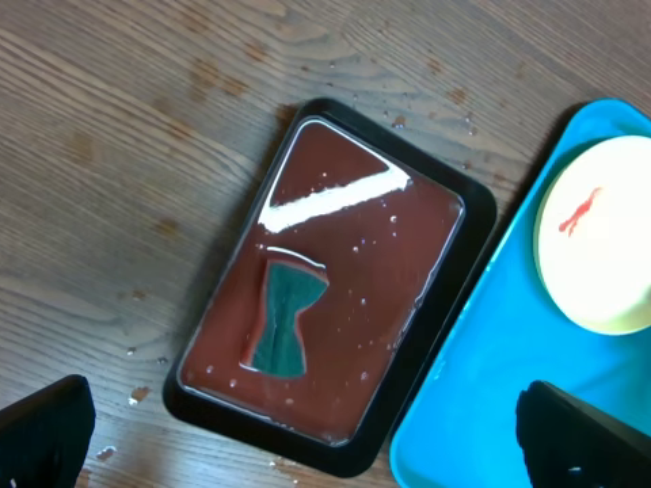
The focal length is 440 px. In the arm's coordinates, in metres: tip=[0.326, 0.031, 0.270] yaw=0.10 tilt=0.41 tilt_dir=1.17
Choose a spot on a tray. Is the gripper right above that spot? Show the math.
Tray: at (514, 344)
Where the gripper would land: (237, 252)
Error right in the picture ~ 0.263 m
Error up in the picture ~ -0.092 m
Picture right, in the arm's axes = (cos(yaw), sin(yaw)) = (cos(0.10), sin(0.10)) = (0.995, 0.100)
Picture up, in the arm's axes = (-sin(yaw), cos(yaw)) = (-0.100, 0.995)
Move = error right * picture right + error up * picture up = 0.263 * (0.995, 0.100) + (-0.092) * (-0.100, 0.995) = (0.271, -0.065) m
New position = tip + move = (0.326, 0.031) + (0.271, -0.065) = (0.597, -0.034) m
Distance to move = sqrt(0.271**2 + (-0.065)**2) = 0.279 m
Lined up (within 0.02 m)? 0.279 >= 0.02, so no
